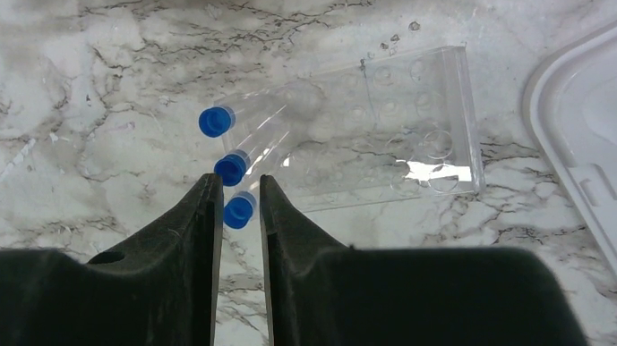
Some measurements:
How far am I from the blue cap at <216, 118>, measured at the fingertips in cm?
3
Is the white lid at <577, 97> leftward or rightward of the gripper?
right
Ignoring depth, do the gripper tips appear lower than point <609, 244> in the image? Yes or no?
no
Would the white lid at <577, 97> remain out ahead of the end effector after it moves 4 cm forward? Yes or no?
yes
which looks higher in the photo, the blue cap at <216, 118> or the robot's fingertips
the blue cap at <216, 118>
